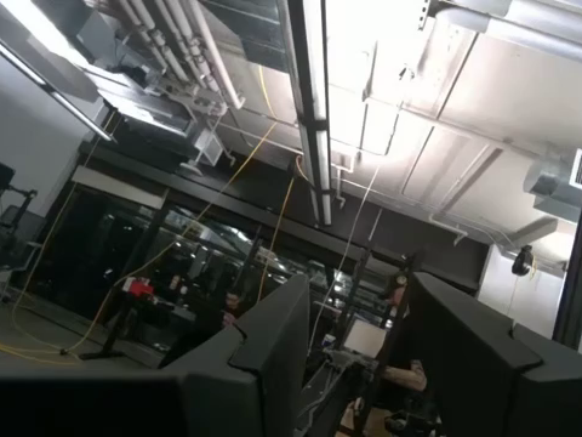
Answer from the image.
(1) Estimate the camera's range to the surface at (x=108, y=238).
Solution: I'd say 565.2 cm.
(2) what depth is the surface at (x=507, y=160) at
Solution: It's roughly 322.2 cm from the lens.
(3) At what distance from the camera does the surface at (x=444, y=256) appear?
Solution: It's about 499.7 cm away.
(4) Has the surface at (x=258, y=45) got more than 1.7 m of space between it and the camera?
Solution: Yep
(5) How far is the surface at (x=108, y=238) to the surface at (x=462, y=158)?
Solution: Looks like 469.4 cm.
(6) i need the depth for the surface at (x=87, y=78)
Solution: 508.4 cm.
